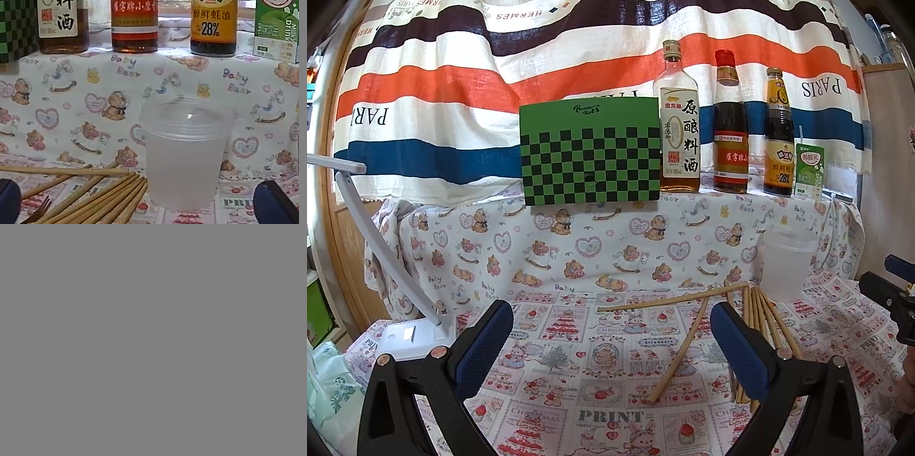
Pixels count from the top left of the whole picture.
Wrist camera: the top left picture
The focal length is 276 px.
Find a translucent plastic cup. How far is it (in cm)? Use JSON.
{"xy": [185, 153], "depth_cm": 24.1}
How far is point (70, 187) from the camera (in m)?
0.311
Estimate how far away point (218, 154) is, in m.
0.254
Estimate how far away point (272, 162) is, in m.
0.333
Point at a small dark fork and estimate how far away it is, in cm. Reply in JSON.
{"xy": [32, 218], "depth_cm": 25.0}
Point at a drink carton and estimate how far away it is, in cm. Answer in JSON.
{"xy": [279, 19], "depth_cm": 30.0}
